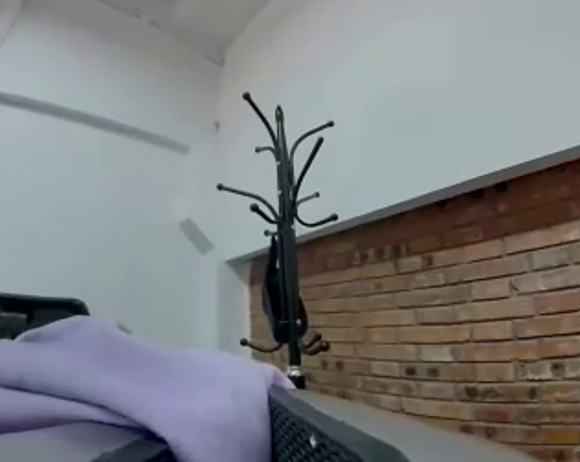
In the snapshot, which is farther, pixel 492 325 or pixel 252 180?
pixel 252 180

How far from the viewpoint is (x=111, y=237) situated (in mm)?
1179

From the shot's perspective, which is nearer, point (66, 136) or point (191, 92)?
point (66, 136)

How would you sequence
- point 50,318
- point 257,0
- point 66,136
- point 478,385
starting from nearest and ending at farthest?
point 50,318
point 478,385
point 66,136
point 257,0

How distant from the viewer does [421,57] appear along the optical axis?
0.818 meters

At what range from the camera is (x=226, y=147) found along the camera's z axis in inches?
64.39

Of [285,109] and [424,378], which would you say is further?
[285,109]

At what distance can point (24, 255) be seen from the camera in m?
0.872

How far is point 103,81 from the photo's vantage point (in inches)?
50.66

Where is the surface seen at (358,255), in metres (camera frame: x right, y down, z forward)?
(0.263, 0.092, 1.049)

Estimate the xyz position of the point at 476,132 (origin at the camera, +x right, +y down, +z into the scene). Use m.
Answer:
(0.505, -0.268, 0.678)

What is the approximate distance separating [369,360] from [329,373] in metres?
0.194

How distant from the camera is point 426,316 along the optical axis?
0.820 meters

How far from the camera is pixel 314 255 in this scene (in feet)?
3.957

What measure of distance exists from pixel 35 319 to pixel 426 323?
104.6 centimetres

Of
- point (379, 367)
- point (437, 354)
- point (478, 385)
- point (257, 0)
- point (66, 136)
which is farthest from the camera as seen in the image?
point (257, 0)

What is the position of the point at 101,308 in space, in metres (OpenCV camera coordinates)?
(-0.857, 0.351, 1.059)

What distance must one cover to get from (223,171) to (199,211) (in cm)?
31.4

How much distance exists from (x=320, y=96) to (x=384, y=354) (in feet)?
3.398

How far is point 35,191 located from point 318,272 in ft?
4.432

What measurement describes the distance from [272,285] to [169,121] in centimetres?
133.8

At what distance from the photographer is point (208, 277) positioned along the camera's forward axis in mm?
1448

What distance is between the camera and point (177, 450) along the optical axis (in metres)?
0.064
